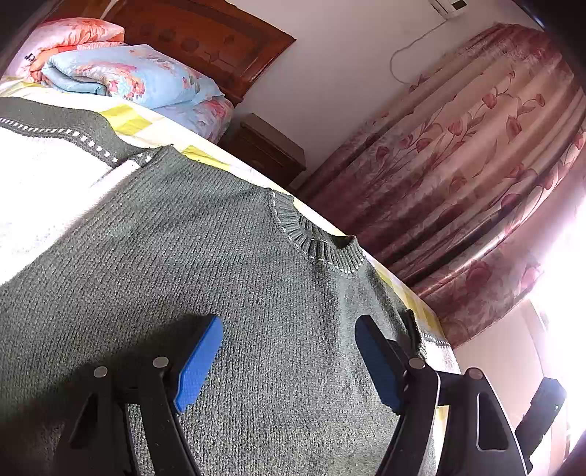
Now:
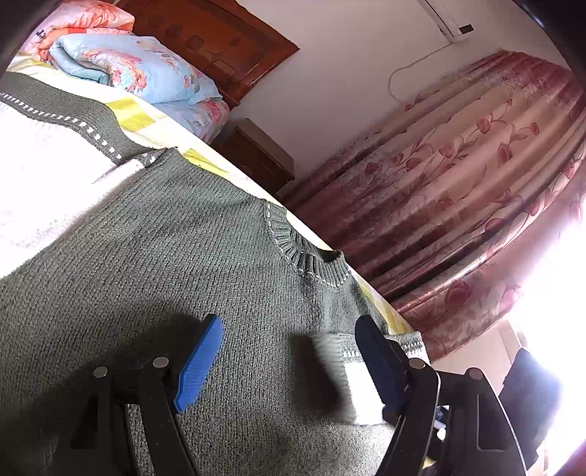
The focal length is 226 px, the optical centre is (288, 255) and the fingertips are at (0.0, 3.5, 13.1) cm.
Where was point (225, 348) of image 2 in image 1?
[229, 341]
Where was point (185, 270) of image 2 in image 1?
[186, 264]
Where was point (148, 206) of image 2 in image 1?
[146, 204]
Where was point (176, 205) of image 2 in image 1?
[175, 201]
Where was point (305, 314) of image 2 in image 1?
[318, 302]
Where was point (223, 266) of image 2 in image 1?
[226, 257]
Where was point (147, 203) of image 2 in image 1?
[144, 201]
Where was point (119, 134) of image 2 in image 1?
[114, 138]
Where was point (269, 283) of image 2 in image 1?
[277, 273]
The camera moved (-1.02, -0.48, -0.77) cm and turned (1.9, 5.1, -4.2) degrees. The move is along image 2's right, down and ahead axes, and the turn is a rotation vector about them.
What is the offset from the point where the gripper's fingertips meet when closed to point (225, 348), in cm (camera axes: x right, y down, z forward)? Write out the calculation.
In image 1: (229, 341)
Lens distortion: small
Without the rotation = (229, 341) rotated by (-1.9, -5.1, 4.2) degrees = (199, 347)
Parallax in x = 199 - 225 = -26 px
Pixels from centre = 199 - 288 = -89 px
Depth = (focal length * move right - pixels from centre * move ahead) / parallax = (226 * (-1.02) - (-89) * (-0.77)) / (-26) = (-230.52 - 68.53) / (-26) = -299.05 / (-26) = 11.5 cm
Right of the camera ≈ -3.5 cm
Down from the camera ≈ 5.2 cm
From the fingertips = (right, down, depth) - fingertips = (-3.5, 5.2, 11.5) - (0.0, 3.5, 13.1) = (-3.5, 1.7, -1.6) cm
If I closed now, would that point be between the fingertips? maybe
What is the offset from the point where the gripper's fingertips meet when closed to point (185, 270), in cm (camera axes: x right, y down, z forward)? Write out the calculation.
In image 1: (186, 264)
Lens distortion: small
Without the rotation = (186, 264) rotated by (-1.9, -5.1, 4.2) degrees = (160, 263)
Parallax in x = 160 - 185 = -25 px
Pixels from centre = 160 - 288 = -128 px
Depth = (focal length * move right - pixels from centre * move ahead) / parallax = (226 * (-1.02) - (-128) * (-0.77)) / (-25) = (-230.52 - 98.56) / (-25) = -329.08 / (-25) = 13.2 cm
Right of the camera ≈ -6.5 cm
Down from the camera ≈ 1.0 cm
From the fingertips = (right, down, depth) - fingertips = (-6.5, 1.0, 13.2) - (0.0, 3.5, 13.1) = (-6.5, -2.5, 0.1) cm
If I closed now, would that point be between the fingertips? no
